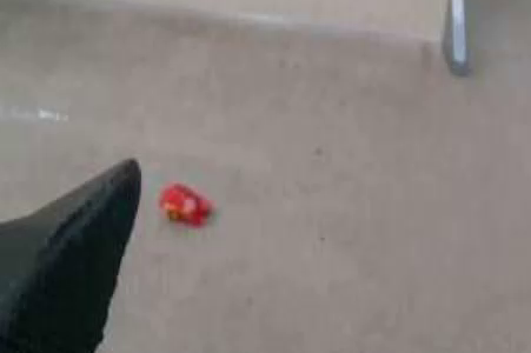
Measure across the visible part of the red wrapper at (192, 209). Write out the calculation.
True size ≈ 7.0 cm
Edges: (161, 194), (209, 218)
Size in pixels = sqrt((209 - 161)^2 + (218 - 194)^2) = 54 px
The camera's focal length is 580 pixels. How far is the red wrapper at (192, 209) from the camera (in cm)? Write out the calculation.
Depth = focal length * true size / size in pixels = 580 * 7.0 / 54 = 75.2 cm
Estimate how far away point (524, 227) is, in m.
0.84
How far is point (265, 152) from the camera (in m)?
0.94
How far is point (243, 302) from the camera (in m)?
0.69
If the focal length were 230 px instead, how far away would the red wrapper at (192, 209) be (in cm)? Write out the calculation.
Depth = focal length * true size / size in pixels = 230 * 7.0 / 54 = 29.8 cm
